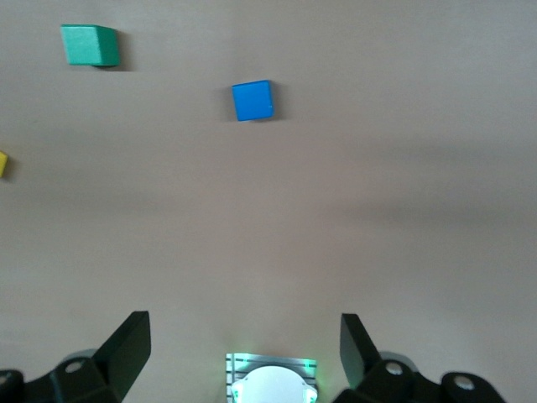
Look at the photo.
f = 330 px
Q1. Tell me the end-effector-frame translation to the green cube located at [90, 45].
(1) right by 230 mm, up by 239 mm, forward by 303 mm (2) left by 230 mm, up by 239 mm, forward by 303 mm (3) right by 230 mm, down by 239 mm, forward by 303 mm (4) left by 230 mm, down by 239 mm, forward by 303 mm
A1. 2

Q2. The gripper tips — how far from the blue cube located at [252, 96]?
(1) 198 mm (2) 111 mm (3) 637 mm (4) 355 mm
A2. 4

